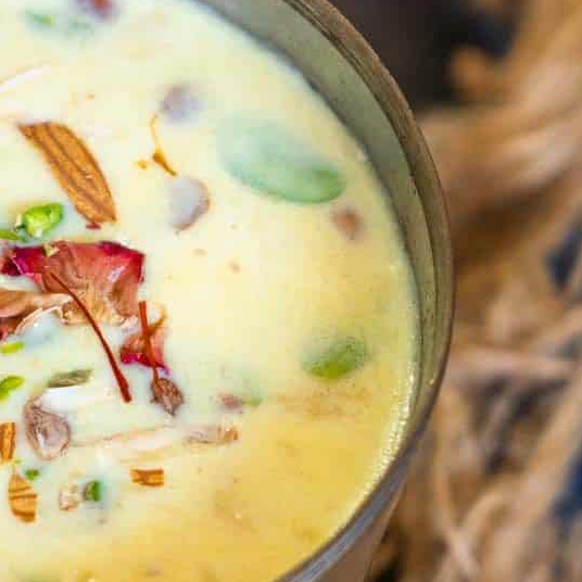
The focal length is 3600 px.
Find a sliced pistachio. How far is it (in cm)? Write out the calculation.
Location: (276, 161)
Endpoints: (219, 134), (343, 192)
Apparent span = √((343 - 219)² + (192 - 134)²) = 137 px
Physical span ≈ 1.3 cm
Depth = focal length · physical span / apparent span = 3600 · 1.3 / 137 = 34.2 cm
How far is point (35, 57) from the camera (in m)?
0.35
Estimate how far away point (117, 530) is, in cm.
31.1
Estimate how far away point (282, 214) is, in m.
0.34
